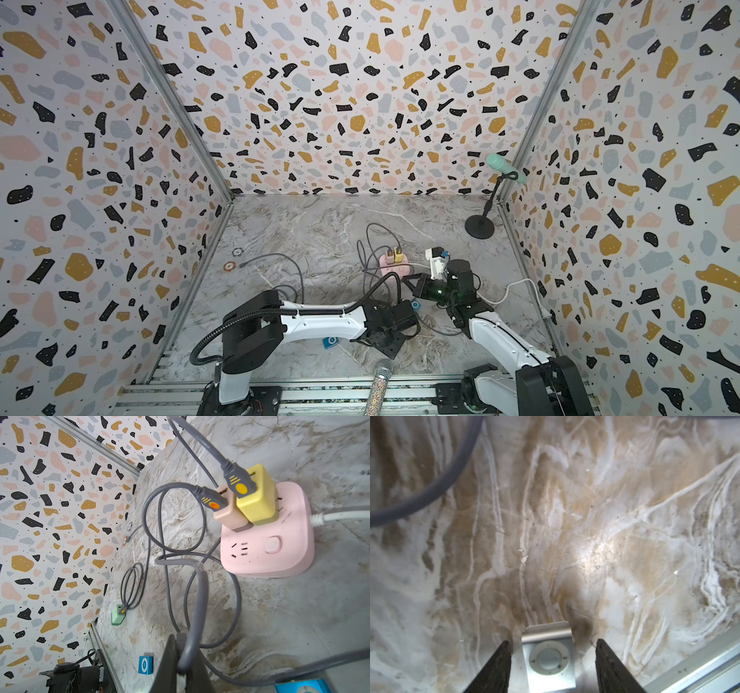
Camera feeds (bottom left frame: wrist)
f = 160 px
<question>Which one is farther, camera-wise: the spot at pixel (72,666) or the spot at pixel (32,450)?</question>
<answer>the spot at pixel (32,450)</answer>
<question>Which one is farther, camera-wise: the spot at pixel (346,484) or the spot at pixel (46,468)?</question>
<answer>the spot at pixel (46,468)</answer>
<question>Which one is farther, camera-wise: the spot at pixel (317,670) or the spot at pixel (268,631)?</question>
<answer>the spot at pixel (268,631)</answer>
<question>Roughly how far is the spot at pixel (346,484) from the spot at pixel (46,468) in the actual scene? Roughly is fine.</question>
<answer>877 mm</answer>
